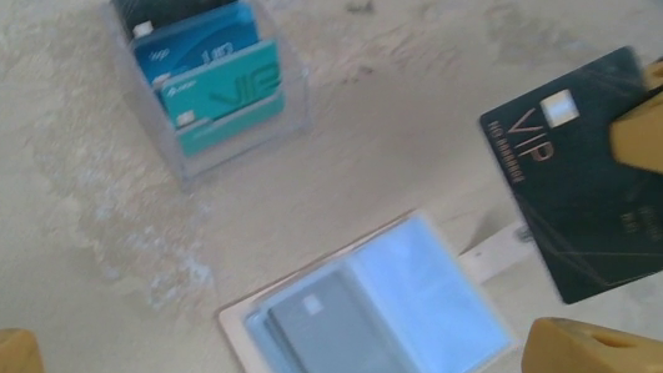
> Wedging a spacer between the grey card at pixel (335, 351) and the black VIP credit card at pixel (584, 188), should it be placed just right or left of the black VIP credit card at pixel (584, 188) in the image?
left
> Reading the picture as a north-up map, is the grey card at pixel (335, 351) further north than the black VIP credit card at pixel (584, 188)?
no
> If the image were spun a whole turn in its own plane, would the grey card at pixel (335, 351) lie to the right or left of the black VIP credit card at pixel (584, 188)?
left
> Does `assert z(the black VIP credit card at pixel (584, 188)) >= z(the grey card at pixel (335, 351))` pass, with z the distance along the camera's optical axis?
no
